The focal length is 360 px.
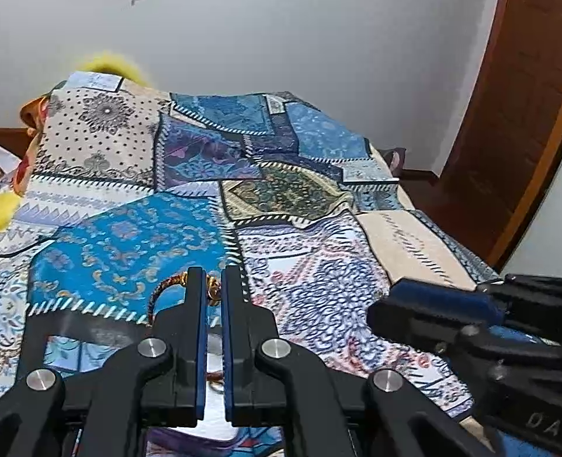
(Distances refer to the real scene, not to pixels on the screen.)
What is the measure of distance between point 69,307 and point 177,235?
168 millimetres

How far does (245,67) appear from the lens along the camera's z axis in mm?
1477

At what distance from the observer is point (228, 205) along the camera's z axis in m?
0.53

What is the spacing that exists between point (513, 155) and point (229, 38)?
63.63 inches

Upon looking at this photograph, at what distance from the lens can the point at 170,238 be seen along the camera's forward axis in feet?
1.33

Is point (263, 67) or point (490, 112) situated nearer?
point (263, 67)

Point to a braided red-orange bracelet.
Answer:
[166, 283]

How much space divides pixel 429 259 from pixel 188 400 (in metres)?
0.47

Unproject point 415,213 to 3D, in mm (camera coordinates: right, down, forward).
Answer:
(238, -21, 601)

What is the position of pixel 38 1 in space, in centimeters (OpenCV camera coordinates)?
(-91.1, -87.3, 94.2)

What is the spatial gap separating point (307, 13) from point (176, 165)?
1174 millimetres

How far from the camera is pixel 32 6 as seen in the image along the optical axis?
942mm

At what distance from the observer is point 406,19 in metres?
1.59

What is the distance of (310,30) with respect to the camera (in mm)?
1469

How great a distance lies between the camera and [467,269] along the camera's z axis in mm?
482

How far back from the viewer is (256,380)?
7.6 cm

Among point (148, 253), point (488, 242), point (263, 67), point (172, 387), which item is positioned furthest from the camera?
point (488, 242)

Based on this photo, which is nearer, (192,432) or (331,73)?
(192,432)
